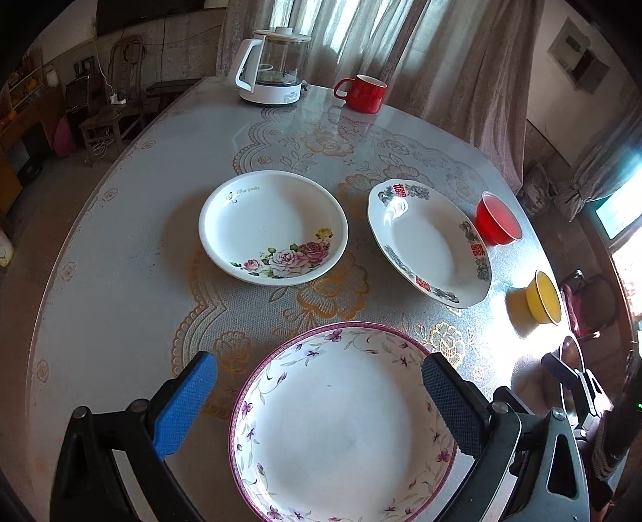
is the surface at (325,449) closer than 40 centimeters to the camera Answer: Yep.
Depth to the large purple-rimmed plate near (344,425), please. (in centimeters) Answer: It's 17.9 centimeters away.
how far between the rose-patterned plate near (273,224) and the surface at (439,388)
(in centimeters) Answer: Approximately 22.0 centimeters.
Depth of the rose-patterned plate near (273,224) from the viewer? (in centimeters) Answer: Estimated at 25.5 centimeters.
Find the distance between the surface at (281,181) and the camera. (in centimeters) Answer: 26.8 centimeters.
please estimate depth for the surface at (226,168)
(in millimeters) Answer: Roughly 288 millimeters.
